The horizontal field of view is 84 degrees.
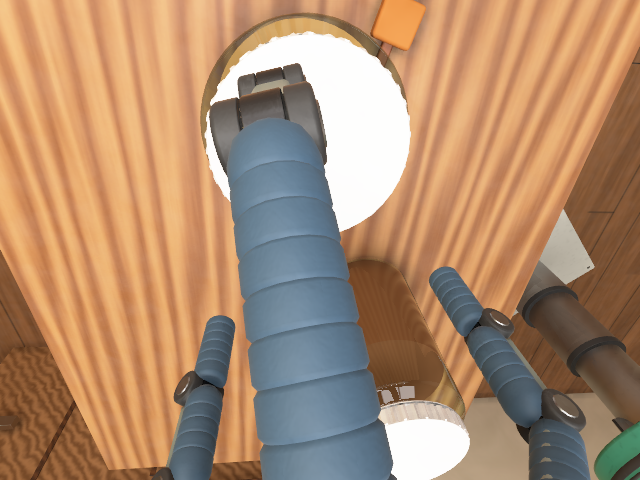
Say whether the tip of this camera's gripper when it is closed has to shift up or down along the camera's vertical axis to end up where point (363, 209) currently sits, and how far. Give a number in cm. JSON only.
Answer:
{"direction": "up", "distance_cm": 2.7}

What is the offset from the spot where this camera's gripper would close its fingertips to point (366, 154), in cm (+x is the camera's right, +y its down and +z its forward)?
(3.3, -6.3, 6.9)

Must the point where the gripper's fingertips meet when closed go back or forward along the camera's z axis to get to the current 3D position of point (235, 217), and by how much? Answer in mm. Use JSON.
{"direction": "back", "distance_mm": 123}

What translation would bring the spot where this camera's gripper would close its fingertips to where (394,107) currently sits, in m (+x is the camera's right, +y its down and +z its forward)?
(0.049, -0.090, 0.054)

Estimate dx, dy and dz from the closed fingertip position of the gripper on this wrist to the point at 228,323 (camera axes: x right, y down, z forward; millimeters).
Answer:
(-48, 41, 13)

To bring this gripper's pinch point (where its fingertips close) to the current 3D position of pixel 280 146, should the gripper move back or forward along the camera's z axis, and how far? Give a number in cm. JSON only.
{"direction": "back", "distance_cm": 12.4}

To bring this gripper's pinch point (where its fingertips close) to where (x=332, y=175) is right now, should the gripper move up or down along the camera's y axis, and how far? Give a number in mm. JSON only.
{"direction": "up", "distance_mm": 49}

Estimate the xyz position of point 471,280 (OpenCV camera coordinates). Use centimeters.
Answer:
(29.6, 7.9, 69.1)

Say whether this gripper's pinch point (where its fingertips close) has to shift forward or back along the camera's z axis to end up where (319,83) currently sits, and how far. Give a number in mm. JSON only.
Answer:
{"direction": "forward", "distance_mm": 42}

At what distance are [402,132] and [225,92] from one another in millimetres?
117

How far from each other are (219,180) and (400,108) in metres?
0.13

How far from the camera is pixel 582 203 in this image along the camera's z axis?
156.5 centimetres

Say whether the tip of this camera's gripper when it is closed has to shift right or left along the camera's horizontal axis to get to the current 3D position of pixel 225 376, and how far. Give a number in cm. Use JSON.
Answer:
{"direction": "left", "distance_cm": 4.3}

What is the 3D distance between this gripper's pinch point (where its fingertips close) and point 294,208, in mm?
128

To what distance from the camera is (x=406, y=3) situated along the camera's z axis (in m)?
0.42

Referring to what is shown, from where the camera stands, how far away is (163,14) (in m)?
0.42

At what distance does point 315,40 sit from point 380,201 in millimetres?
116

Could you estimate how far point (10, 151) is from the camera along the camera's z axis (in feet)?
1.60

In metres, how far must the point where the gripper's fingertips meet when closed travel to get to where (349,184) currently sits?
0.09

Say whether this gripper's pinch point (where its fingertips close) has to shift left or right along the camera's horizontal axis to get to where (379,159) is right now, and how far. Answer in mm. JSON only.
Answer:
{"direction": "right", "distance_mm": 43}
